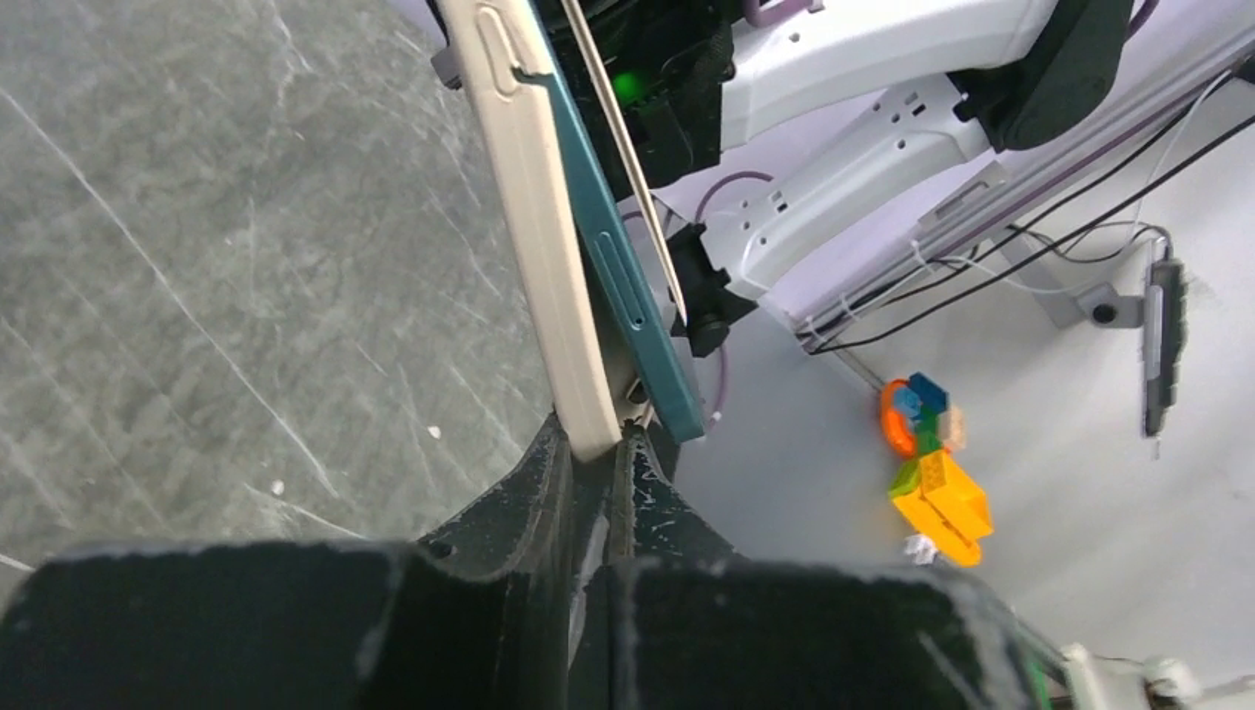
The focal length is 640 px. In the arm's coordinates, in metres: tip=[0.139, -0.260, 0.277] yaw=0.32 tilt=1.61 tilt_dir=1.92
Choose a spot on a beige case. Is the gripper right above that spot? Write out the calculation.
Beige case: pixel (577, 370)
Spot straight below the gripper: (279, 683)
Error right in the picture ≈ -0.020 m (measured parallel to the ground, though from here the point appears right of the landing spot)
Error up in the picture ≈ -0.006 m (measured parallel to the ground, though from here the point appears above the landing spot)
Picture right, in the arm's axes = (cos(yaw), sin(yaw)) = (cos(0.32), sin(0.32)) = (0.949, 0.315)
Picture up, in the arm's axes = (-sin(yaw), cos(yaw)) = (-0.315, 0.949)
Move = error right × picture right + error up × picture up = -0.020 × (0.949, 0.315) + (-0.006) × (-0.315, 0.949) = (-0.017, -0.012) m
Goal = tip + move = (0.139, -0.260) + (-0.017, -0.012) = (0.122, -0.272) m
Distance to move = √((-0.017)² + (-0.012)²) = 0.021 m
Lined up (within 0.02 m)? 0.021 ≥ 0.02, so no
